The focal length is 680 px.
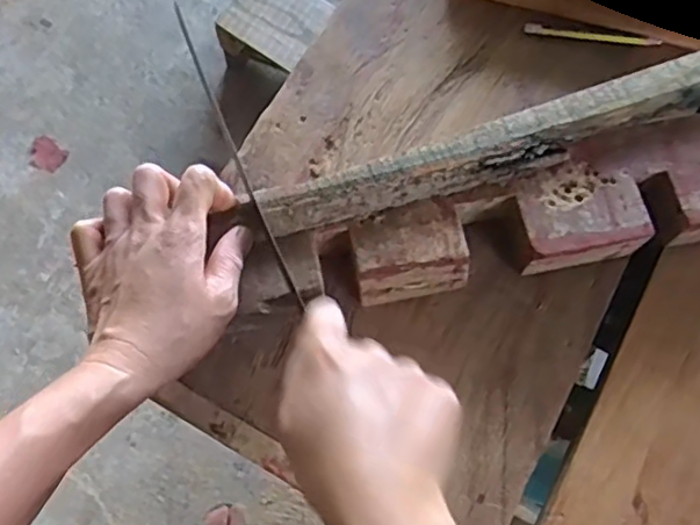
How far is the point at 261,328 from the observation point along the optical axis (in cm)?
45.0

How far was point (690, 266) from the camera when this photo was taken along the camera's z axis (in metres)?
0.48

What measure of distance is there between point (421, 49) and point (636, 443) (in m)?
0.32

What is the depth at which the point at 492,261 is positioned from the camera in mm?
477

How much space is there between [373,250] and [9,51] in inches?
53.72

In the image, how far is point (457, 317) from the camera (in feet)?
1.51

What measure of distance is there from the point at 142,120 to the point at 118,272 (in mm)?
1171

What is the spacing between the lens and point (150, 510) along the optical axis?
3.943ft

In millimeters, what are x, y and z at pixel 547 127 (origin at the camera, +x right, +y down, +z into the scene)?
(129, -88, 445)

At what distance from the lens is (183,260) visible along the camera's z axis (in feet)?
1.22

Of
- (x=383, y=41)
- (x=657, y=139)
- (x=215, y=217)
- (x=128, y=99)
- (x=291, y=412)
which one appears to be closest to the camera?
(x=291, y=412)

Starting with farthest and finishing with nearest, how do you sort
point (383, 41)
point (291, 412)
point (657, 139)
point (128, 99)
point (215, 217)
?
point (128, 99) → point (383, 41) → point (657, 139) → point (215, 217) → point (291, 412)

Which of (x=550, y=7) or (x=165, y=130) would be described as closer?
(x=550, y=7)

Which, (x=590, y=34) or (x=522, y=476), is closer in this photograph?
(x=522, y=476)

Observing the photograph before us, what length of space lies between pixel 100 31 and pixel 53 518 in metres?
1.01

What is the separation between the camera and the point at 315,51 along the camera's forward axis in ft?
1.72

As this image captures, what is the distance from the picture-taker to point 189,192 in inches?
15.28

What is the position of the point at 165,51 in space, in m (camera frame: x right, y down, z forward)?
(-0.407, -0.465, 1.505)

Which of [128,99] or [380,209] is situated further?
[128,99]

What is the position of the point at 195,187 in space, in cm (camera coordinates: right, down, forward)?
(-8.8, -4.3, 39.0)

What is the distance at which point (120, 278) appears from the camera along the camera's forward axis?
1.242ft

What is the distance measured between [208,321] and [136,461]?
3.176 ft

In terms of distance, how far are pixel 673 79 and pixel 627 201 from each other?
0.297ft
